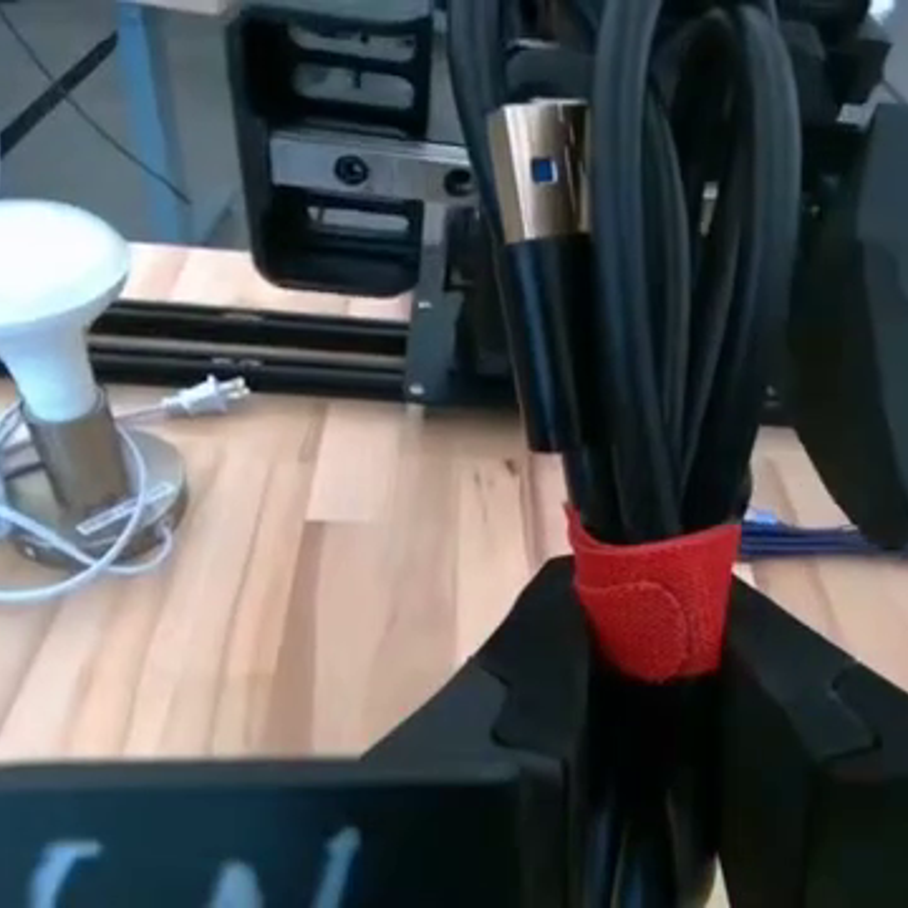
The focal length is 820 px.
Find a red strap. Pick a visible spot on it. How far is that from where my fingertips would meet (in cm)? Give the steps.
Where the fingertips would meet: pixel (642, 604), depth ≈ 11.0 cm
Red strap: pixel (651, 588), depth ≈ 8.1 cm
Forward = object depth − fingertip depth = 8.1 − 11.0 = -2.9 cm
Right of the fingertips ≈ -0.2 cm
Down from the fingertips ≈ -0.6 cm
Straight-line distance = √(forward² + right² + down²) = √((-2.9)² + (-0.2)² + (-0.6)²) = 3.0 cm
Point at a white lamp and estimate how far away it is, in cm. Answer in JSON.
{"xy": [8, 268], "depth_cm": 35.4}
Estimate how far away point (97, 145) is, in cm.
243.8
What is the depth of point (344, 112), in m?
0.152
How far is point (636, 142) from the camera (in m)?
0.075
